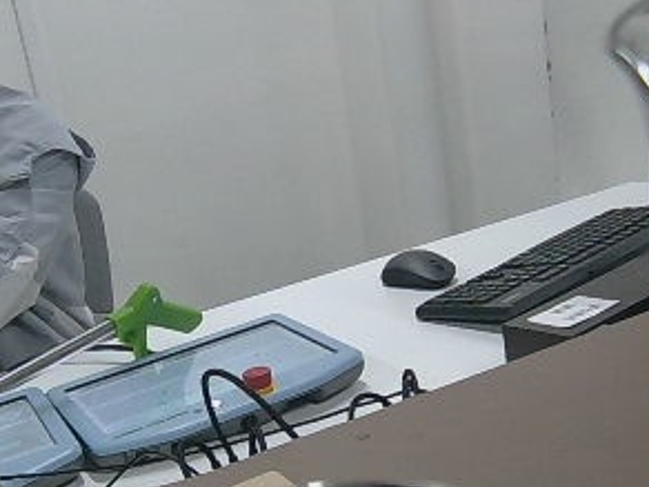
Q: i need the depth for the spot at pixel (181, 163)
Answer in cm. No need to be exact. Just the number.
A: 271
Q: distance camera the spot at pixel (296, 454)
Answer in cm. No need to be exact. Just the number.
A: 69
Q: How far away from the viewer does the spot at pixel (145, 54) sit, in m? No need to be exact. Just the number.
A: 2.63
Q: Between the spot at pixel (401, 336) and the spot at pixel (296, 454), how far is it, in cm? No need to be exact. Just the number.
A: 51
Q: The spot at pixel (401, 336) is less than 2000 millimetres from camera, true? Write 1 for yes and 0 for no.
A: 1
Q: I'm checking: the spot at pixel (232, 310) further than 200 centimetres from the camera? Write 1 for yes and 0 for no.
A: 0
